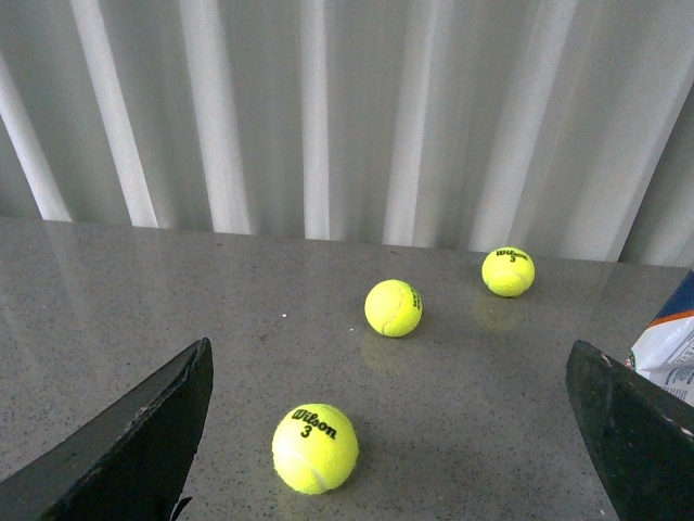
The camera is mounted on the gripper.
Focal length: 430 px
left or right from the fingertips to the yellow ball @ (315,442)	Left.
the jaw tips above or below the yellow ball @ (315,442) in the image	Above.
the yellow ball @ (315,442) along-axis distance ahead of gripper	136 mm.
